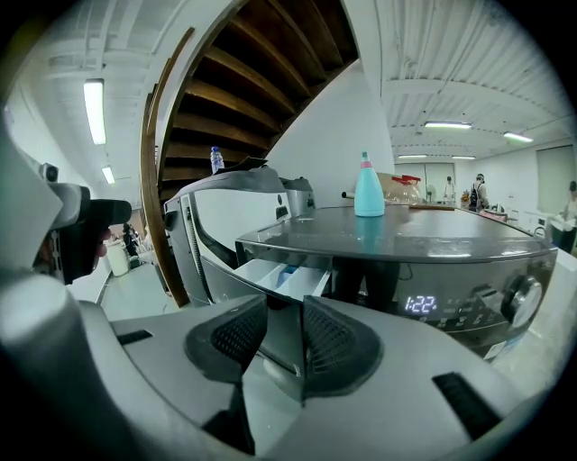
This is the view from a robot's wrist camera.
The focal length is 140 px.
**Question:** For this image, determine the depth of the spot at pixel 180,141.
**Answer:** 940 mm

**Question:** Estimate the distance between the camera and the spot at pixel 362,254.
**Answer:** 137 mm

**Question:** need distance the spot at pixel 411,283 to the spot at pixel 180,141
**Answer:** 1661 mm

**Question:** I'd like the distance from the camera to the spot at pixel 340,213.
**Answer:** 436 mm

**Question:** the spot at pixel 411,283 or the spot at pixel 311,225 nearer to camera
**Answer:** The spot at pixel 411,283

**Question:** Is the spot at pixel 353,135 farther from the camera than the spot at pixel 295,248, or is it the other way around?
**Answer:** The spot at pixel 353,135

**Question:** Taking depth into account, what's the distance between the spot at pixel 311,225 and the spot at pixel 362,254?
**Answer:** 181 mm

**Question:** Can you estimate how far the spot at pixel 353,135 is from the spot at pixel 340,213?
**Answer:** 1441 mm

